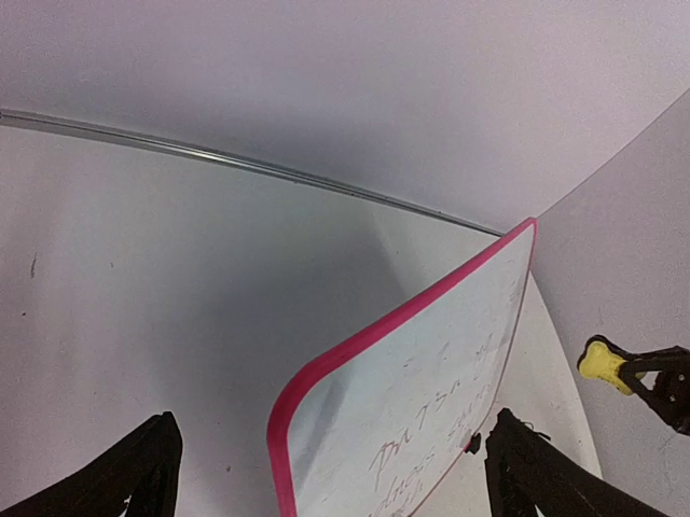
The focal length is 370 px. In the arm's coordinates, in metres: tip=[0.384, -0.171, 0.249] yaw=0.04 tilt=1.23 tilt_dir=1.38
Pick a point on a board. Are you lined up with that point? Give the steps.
Board: at (431, 399)
Going straight down, the gripper lands at: (285, 452)
Error right in the image ≈ 0.120 m
Error up in the image ≈ 0.051 m
Image right, in the arm's axes = (cos(yaw), sin(yaw)) = (cos(0.04), sin(0.04)) = (0.999, 0.040)
Image up, in the arm's axes = (-sin(yaw), cos(yaw)) = (-0.040, 0.999)
Move = error right × image right + error up × image up = 0.120 × (0.999, 0.040) + 0.051 × (-0.040, 0.999) = (0.118, 0.056) m
Goal = tip + move = (0.384, -0.171) + (0.118, 0.056) = (0.502, -0.115) m
Distance to move = √(0.118² + 0.056²) = 0.131 m
Lined up (within 0.02 m)? 0.131 ≥ 0.02, so no
